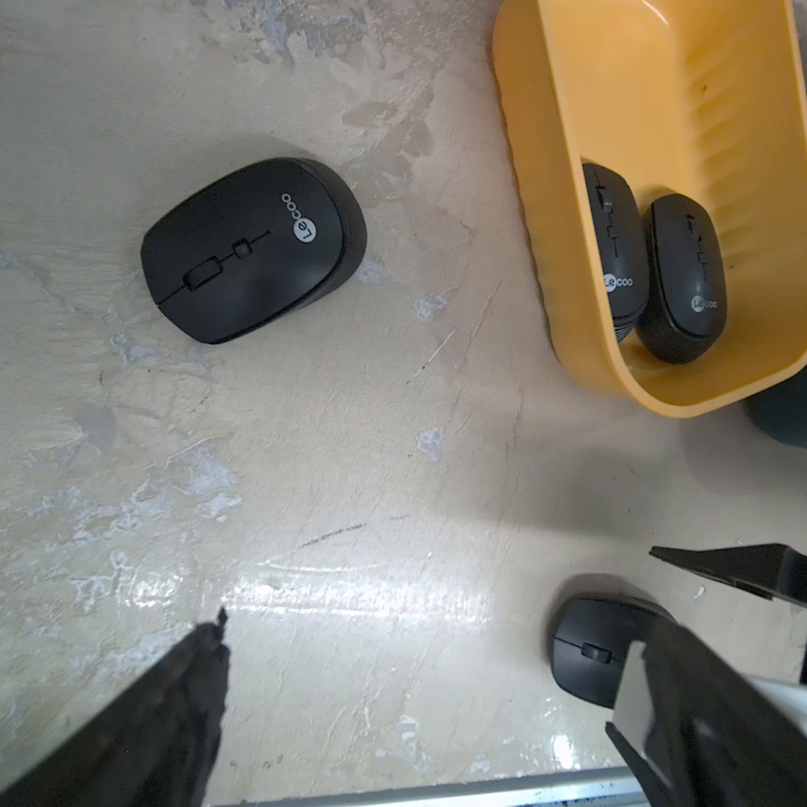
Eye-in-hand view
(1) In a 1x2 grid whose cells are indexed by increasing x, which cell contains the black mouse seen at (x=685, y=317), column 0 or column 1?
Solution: column 1
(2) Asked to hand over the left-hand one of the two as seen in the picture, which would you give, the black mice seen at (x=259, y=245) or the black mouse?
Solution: the black mice
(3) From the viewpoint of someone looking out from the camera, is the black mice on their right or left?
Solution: left
